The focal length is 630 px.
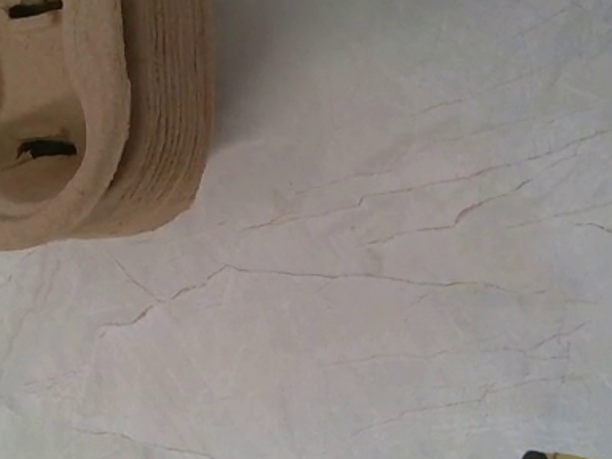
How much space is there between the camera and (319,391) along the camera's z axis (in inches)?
9.67

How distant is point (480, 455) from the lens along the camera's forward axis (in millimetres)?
231

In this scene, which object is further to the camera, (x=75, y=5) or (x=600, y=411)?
(x=600, y=411)

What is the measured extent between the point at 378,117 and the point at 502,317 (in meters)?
0.084

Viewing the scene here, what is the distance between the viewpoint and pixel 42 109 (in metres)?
0.201

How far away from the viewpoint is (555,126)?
0.220 metres

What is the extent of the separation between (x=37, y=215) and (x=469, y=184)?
146mm

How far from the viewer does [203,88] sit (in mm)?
197

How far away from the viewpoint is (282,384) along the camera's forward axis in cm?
24.9

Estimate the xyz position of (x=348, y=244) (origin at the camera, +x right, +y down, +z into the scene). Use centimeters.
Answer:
(1.5, 0.6, 24.0)

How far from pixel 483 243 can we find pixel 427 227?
0.78 inches

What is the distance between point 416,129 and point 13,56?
14.2 cm

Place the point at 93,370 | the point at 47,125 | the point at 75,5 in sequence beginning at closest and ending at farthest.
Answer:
the point at 75,5, the point at 47,125, the point at 93,370

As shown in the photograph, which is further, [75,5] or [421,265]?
[421,265]

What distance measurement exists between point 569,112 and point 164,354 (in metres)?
0.180

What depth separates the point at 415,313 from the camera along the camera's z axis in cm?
23.5

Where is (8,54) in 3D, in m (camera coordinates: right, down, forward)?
(-0.100, -0.059, 0.203)

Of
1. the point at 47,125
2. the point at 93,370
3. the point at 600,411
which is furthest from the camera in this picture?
the point at 93,370

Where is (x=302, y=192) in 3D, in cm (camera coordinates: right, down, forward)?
(-0.2, -1.4, 24.4)

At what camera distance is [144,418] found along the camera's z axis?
0.877 feet

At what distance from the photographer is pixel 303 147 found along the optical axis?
243 mm

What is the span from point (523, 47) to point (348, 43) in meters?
0.060

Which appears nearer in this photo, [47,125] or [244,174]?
[47,125]
